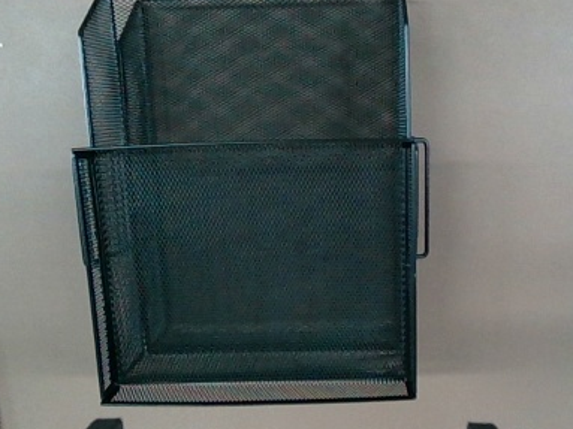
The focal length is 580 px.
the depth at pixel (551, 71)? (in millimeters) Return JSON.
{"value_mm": 527}
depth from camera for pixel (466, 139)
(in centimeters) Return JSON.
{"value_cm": 54.6}
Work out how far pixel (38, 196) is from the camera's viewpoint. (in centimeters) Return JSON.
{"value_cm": 60.0}
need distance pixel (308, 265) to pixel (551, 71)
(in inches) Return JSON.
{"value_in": 11.7}
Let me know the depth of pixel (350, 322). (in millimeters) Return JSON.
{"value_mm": 580}
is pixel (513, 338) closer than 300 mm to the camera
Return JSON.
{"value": false}
